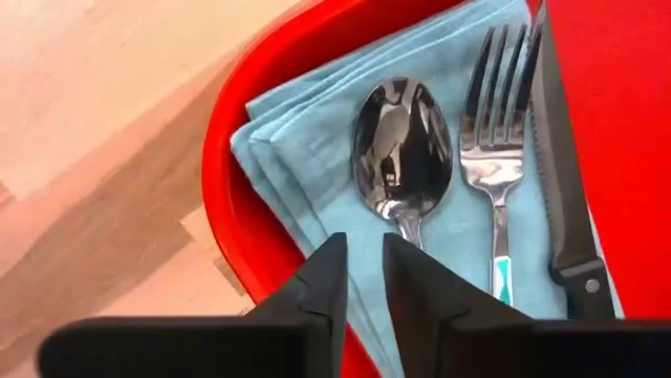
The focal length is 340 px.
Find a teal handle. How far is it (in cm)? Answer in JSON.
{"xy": [501, 288], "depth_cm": 15.5}
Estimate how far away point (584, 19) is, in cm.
14.5
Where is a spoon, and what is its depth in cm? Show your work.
Pixel: (402, 152)
Endpoints: (376, 212), (428, 92)
Apparent size = sqrt((428 - 376)^2 + (212 - 92)^2) = 131 px
True size: about 5.2 cm
Depth = focal length * true size / apparent size = 340 * 5.2 / 131 = 13.5 cm
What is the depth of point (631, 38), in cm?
14.8
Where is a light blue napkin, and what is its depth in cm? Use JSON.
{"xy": [291, 146], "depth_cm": 13.0}
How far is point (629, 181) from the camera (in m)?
0.162
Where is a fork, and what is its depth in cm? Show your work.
Pixel: (493, 131)
Endpoints: (459, 159), (522, 165)
Apparent size = sqrt((522 - 459)^2 + (165 - 159)^2) = 63 px
True size: about 2.8 cm
Depth = focal length * true size / apparent size = 340 * 2.8 / 63 = 15.1 cm
